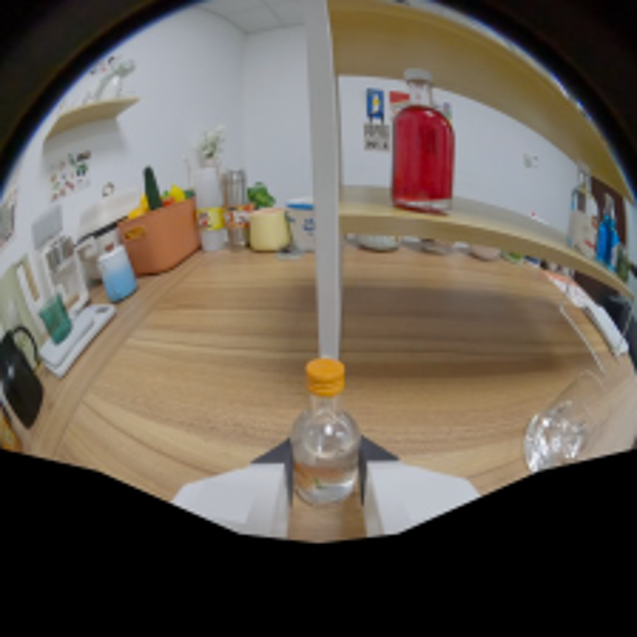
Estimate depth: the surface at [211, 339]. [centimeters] 29.0
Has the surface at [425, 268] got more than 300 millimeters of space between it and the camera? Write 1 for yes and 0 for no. 1
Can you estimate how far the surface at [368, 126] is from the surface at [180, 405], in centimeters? 197.0
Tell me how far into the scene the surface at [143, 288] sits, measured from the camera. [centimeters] 43.3
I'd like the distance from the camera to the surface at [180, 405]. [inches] 8.1
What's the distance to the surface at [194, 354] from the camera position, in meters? 0.268
